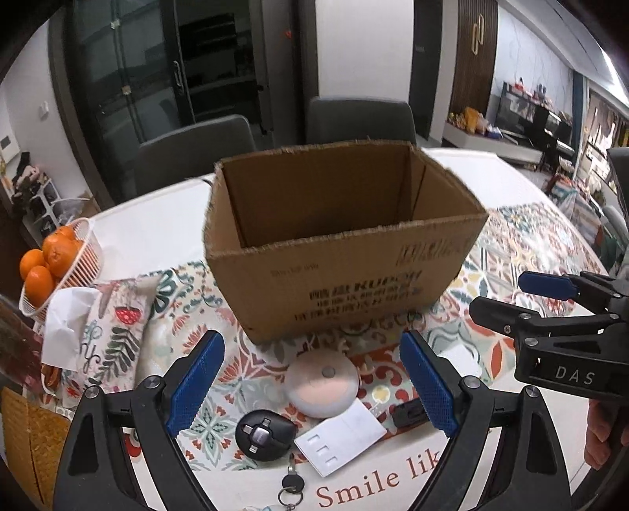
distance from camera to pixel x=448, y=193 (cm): 21.5
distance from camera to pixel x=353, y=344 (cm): 25.6
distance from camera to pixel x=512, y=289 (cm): 28.4
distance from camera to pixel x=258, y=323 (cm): 21.5
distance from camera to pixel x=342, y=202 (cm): 30.4
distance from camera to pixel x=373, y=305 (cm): 23.3
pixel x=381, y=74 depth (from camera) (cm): 103.1
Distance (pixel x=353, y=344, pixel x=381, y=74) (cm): 148.0
